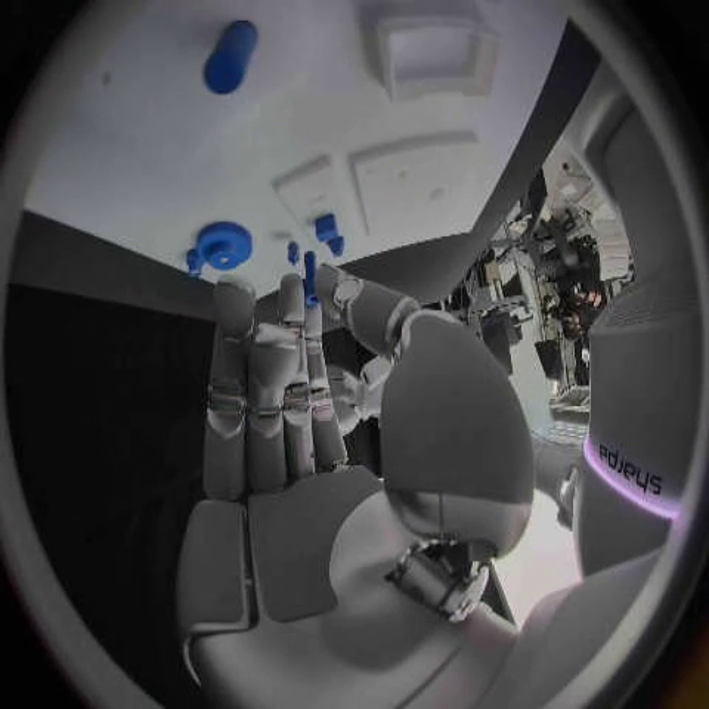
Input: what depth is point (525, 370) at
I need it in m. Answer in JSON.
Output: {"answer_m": 2.390}
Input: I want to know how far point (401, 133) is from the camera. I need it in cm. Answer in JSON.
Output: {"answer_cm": 11.5}
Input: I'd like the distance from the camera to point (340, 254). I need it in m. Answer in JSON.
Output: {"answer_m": 0.228}
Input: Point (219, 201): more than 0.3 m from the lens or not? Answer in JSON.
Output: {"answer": false}
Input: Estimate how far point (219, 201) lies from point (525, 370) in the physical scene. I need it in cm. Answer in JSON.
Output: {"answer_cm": 362.5}
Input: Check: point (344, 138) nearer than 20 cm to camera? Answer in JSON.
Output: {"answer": true}
